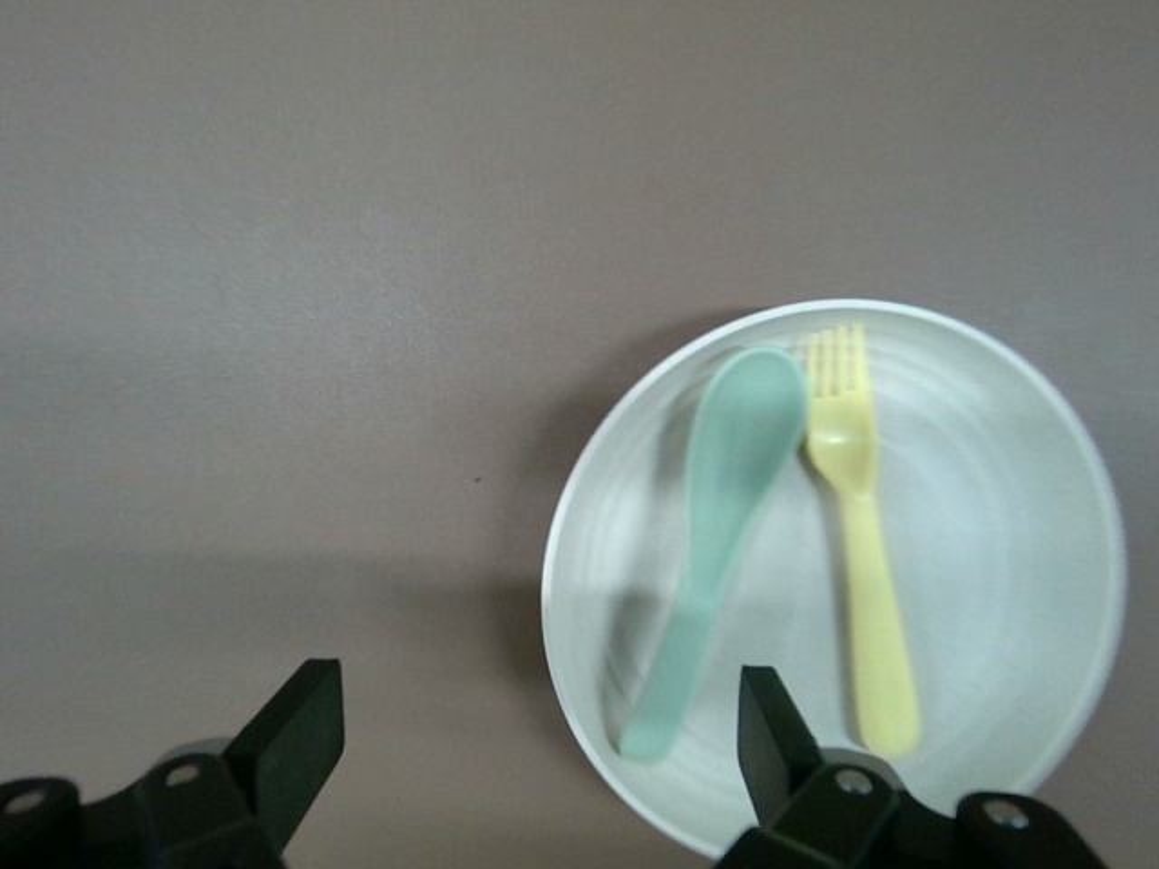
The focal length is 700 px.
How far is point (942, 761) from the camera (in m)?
0.261
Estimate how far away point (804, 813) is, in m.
0.098
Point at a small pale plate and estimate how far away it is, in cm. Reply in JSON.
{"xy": [1015, 544], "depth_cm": 26.1}
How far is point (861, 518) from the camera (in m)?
0.252
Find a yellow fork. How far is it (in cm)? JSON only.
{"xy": [866, 580], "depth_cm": 25.4}
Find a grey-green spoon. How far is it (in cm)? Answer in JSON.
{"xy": [721, 544], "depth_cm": 24.1}
